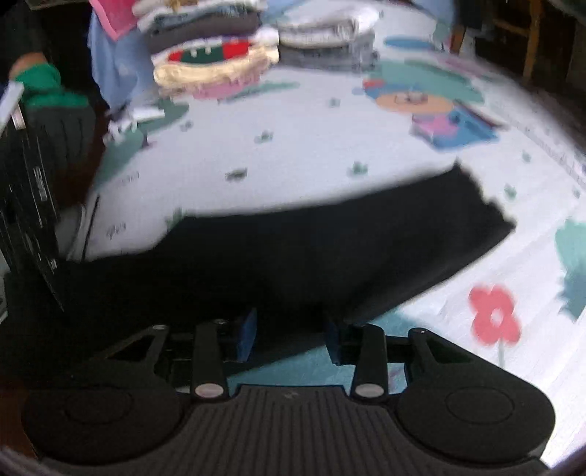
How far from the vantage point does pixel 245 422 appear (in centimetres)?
4.7

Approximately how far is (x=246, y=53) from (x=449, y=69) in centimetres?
61.3

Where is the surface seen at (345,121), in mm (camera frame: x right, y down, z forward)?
(76, -184, 360)

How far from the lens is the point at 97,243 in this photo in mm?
252

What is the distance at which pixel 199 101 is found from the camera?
47.0cm

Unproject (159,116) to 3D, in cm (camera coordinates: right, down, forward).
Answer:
(-26.6, -25.9, 44.8)

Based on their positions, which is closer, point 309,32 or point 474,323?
point 474,323

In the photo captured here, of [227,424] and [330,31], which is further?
[330,31]

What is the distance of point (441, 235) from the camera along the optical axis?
7.87 inches

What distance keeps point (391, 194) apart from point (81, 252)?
0.335 metres

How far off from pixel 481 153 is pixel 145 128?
567 mm

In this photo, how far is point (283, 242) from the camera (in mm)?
196

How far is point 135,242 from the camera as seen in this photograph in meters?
0.246

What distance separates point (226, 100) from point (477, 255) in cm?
47.7

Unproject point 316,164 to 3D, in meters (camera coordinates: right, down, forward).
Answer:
(0.027, -0.092, 0.294)

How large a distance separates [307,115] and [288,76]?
0.231 m

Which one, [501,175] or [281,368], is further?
[501,175]

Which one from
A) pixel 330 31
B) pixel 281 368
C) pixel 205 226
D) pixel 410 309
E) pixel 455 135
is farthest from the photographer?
pixel 330 31

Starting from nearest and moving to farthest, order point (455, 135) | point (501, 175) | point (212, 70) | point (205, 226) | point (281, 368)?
point (281, 368) < point (205, 226) < point (501, 175) < point (455, 135) < point (212, 70)

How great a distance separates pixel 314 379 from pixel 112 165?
424 mm

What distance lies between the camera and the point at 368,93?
430 millimetres

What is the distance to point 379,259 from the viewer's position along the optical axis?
0.178 meters

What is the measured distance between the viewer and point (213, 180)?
0.294 m
